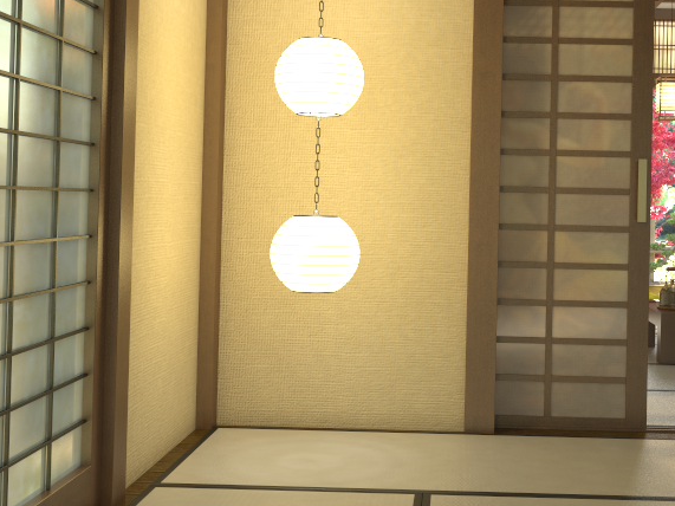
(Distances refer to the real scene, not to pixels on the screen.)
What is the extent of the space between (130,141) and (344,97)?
2.95ft

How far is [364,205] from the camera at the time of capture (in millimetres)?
4931

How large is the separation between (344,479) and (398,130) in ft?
5.51

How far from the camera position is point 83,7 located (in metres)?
3.38

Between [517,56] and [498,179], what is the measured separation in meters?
0.63

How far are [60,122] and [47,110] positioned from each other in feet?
0.26

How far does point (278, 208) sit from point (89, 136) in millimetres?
1586

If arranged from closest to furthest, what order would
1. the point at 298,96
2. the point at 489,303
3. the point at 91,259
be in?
the point at 91,259
the point at 298,96
the point at 489,303

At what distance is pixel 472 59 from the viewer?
484cm

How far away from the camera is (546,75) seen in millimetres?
4925

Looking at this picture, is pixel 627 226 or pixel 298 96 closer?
pixel 298 96

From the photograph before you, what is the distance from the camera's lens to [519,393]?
16.5 ft

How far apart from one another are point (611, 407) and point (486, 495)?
139cm

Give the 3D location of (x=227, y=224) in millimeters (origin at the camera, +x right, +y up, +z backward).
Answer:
(-512, 139, -5007)

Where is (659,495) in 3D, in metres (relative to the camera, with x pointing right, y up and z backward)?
(1.18, -0.89, -3.81)

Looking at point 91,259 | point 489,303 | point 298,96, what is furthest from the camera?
point 489,303

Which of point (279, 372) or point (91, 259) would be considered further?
point (279, 372)

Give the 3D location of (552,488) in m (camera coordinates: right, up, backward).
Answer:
(0.80, -0.88, -3.91)

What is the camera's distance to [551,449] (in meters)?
4.52

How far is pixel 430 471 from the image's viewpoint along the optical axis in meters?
4.17

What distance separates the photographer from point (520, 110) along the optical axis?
495 cm

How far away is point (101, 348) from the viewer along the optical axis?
3601 mm
